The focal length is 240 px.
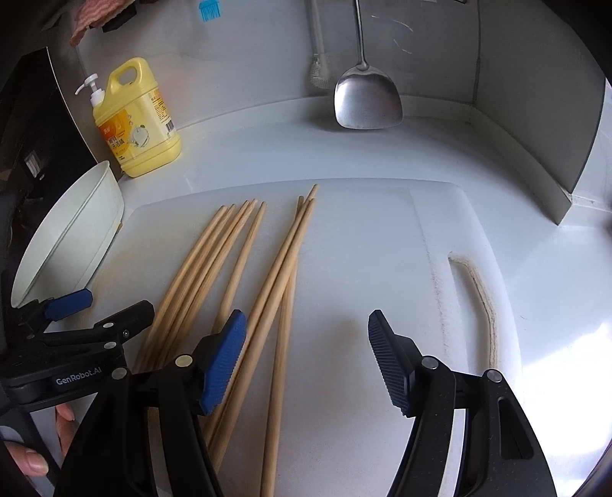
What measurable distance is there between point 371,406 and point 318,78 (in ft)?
1.32

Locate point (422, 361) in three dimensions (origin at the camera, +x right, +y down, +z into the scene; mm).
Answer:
(41, 36, 72)

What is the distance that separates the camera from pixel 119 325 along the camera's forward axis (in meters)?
0.10

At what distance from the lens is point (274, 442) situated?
0.10m

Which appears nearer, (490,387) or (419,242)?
(490,387)

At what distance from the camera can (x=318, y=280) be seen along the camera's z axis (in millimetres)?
152

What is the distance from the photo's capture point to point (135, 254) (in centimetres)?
19.9

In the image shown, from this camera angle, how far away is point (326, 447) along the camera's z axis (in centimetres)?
9.3

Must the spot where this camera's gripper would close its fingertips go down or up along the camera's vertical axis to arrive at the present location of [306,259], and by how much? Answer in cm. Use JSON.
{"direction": "up", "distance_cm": 3.7}

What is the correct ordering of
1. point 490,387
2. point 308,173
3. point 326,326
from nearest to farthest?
point 490,387
point 326,326
point 308,173

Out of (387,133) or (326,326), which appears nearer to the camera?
(326,326)

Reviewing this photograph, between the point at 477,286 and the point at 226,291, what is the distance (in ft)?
0.57

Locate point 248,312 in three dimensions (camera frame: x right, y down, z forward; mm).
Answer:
(-38, 33, 145)

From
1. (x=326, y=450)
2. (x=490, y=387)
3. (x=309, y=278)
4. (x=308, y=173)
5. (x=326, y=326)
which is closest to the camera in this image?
(x=490, y=387)

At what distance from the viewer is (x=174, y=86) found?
28.5 cm

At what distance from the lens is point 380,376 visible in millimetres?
112

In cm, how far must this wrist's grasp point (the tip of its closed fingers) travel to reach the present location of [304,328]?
0.6

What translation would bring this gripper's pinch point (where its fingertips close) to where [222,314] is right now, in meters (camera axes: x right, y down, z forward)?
(-0.056, -0.002, 0.014)

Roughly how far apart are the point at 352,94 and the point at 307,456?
367mm

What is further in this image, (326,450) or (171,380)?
(326,450)

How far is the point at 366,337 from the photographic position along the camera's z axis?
12.6 cm

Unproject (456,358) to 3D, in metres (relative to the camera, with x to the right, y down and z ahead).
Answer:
(0.086, 0.056, 0.108)

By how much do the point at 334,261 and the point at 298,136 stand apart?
0.770 feet

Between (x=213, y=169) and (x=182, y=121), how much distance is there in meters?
0.19

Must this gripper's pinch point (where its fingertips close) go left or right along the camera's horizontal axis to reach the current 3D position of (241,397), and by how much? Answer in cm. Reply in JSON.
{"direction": "left", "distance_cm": 3.8}

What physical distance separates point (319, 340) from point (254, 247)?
3.41 inches

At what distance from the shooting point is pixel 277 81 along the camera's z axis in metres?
0.30
